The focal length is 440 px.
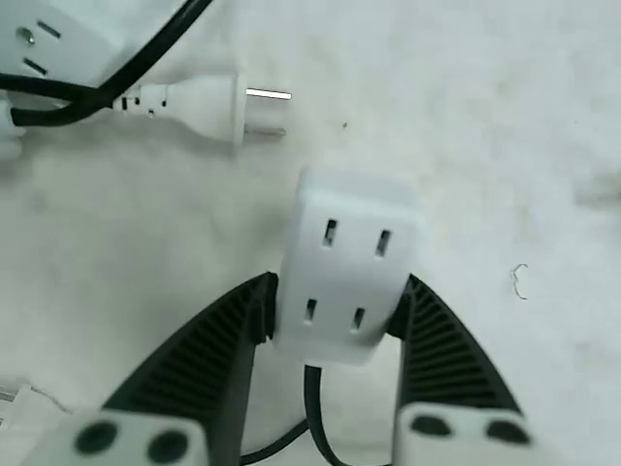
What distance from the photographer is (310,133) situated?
15.3 centimetres

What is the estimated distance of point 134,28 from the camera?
144 mm

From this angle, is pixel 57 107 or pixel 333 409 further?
pixel 333 409

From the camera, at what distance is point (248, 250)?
0.172 meters

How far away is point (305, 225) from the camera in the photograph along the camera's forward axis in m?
0.110

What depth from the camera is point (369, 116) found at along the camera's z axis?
15.0cm

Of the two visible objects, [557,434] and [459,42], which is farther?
[557,434]

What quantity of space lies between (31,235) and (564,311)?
0.696 ft

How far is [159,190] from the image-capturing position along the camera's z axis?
0.539 ft

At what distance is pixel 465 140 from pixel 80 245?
0.497 feet

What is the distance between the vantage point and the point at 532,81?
143 millimetres

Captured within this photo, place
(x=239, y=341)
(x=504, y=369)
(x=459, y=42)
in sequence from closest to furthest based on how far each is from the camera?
(x=239, y=341)
(x=459, y=42)
(x=504, y=369)

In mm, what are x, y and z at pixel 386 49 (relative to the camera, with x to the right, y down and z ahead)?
(22, -60, 142)

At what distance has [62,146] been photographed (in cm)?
16.0

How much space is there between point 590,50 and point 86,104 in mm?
166

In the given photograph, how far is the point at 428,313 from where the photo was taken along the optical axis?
0.110 meters

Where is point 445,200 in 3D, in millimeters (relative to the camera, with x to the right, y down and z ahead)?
(46, -12, 159)

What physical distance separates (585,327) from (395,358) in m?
0.076

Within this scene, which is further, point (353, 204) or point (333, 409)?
point (333, 409)

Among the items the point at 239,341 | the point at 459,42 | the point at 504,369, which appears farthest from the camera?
the point at 504,369

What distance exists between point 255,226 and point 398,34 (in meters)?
0.083

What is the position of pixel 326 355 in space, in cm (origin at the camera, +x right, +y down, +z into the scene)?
(0.2, 3.6, 12.8)

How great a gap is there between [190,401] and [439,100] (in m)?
0.118
